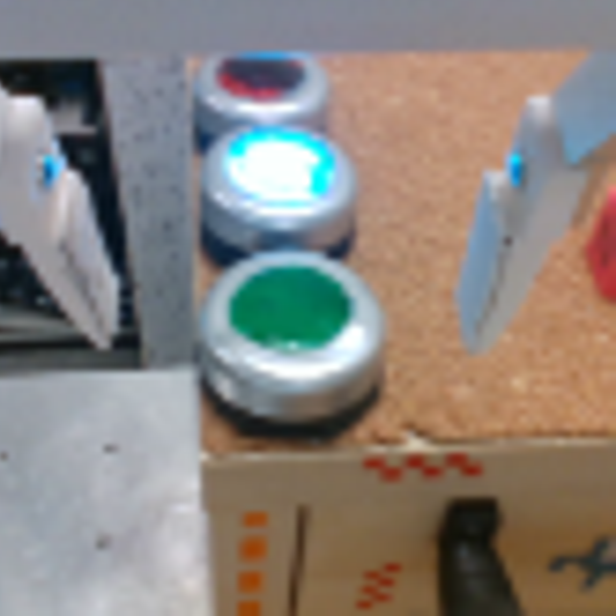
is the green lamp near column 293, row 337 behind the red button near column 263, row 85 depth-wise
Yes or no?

no

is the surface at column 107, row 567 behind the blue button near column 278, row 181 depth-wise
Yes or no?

yes

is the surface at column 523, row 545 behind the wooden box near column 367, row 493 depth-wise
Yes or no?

yes

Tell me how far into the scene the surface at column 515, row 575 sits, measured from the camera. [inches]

Estimated at 15.2 inches.

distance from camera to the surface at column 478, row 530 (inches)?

Its depth is about 12.9 inches.

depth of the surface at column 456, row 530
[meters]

Looks like 0.330 meters.

